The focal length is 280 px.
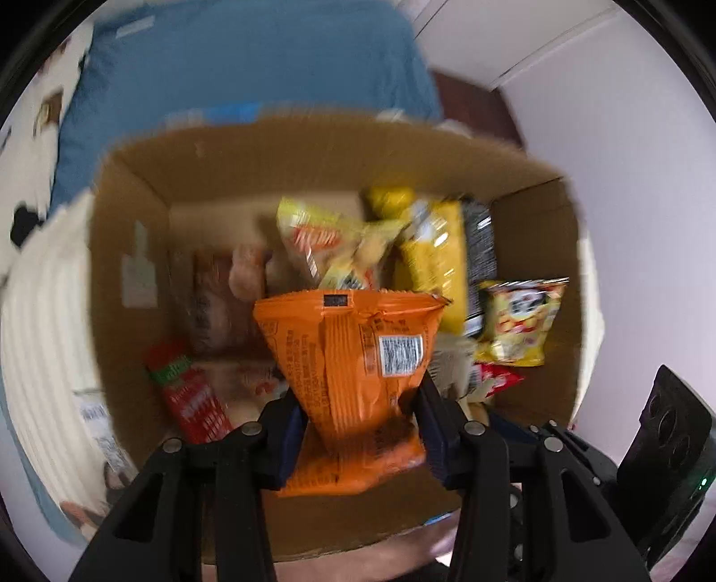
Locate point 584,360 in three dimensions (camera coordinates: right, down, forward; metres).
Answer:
(0.205, 0.052, 0.187)

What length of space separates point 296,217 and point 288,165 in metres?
0.034

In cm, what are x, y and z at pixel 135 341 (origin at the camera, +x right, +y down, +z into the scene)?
(-12.5, 2.1, 11.4)

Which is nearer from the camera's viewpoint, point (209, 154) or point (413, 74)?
point (209, 154)

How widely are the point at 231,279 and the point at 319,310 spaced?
0.112m

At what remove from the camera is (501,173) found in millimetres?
177

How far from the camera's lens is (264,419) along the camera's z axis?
8.2cm

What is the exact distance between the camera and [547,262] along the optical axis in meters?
0.215

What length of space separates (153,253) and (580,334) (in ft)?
1.123

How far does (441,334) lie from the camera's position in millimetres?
208

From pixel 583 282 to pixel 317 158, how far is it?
233mm

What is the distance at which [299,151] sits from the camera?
0.132 metres

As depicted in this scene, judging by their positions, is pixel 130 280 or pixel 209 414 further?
pixel 209 414

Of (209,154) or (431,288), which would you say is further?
(431,288)

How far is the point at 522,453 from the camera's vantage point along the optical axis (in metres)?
0.065

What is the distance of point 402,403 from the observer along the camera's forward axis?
9.4cm

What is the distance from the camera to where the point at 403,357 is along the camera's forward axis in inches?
3.71
